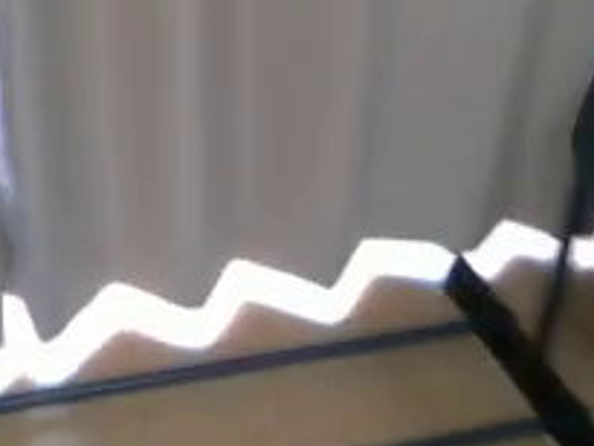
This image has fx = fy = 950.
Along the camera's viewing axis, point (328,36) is 1.05 metres out.
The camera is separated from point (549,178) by 1.31 metres.
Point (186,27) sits 0.96 metres from the camera.
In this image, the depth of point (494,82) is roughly 1.18 metres.
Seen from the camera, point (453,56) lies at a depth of 1.16 metres.
